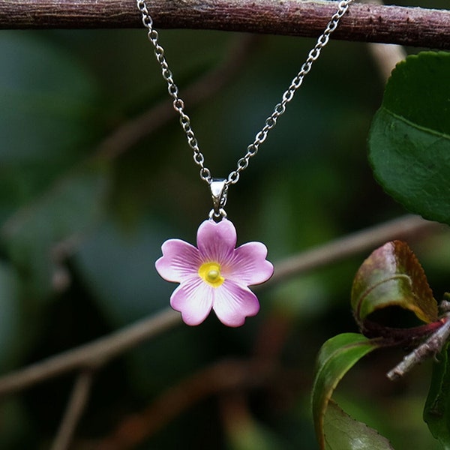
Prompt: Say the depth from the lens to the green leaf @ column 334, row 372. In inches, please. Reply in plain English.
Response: About 6.7 inches.

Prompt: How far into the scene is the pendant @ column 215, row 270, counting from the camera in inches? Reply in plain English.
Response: About 7.5 inches from the camera.

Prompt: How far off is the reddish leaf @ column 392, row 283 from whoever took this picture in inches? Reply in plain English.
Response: The camera is 7.0 inches from the reddish leaf @ column 392, row 283.

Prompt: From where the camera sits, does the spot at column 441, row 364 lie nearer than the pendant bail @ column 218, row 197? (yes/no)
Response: yes

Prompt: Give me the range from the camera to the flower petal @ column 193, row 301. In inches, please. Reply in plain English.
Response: 7.4 inches, roughly.

